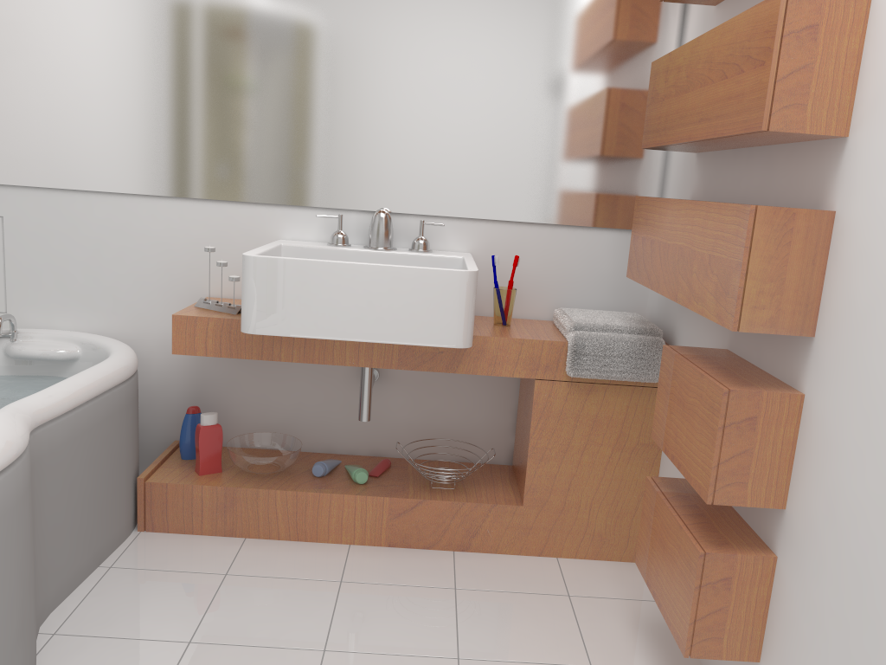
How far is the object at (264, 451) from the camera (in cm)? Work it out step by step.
Endpoints: (227, 445), (301, 445)
Actual size ≈ 25.0 cm
Apparent size = 301 - 227 = 74 px
Focal length ≈ 770 px
Depth = focal length * actual size / apparent size = 770 * 25.0 / 74 = 260.1 cm
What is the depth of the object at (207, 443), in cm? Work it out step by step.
Endpoints: (208, 412), (208, 474)
Actual size ≈ 20.2 cm
Apparent size = 474 - 412 = 62 px
Depth = focal length * actual size / apparent size = 770 * 20.2 / 62 = 250.9 cm
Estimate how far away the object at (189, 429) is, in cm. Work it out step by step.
Endpoints: (193, 406), (185, 460)
Actual size ≈ 18.6 cm
Apparent size = sqrt((193 - 185)^2 + (460 - 406)^2) = 55 px
Depth = focal length * actual size / apparent size = 770 * 18.6 / 55 = 260.4 cm
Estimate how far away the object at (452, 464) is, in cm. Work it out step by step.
Endpoints: (399, 453), (495, 453)
Actual size ≈ 32.3 cm
Apparent size = 495 - 399 = 96 px
Depth = focal length * actual size / apparent size = 770 * 32.3 / 96 = 259.1 cm
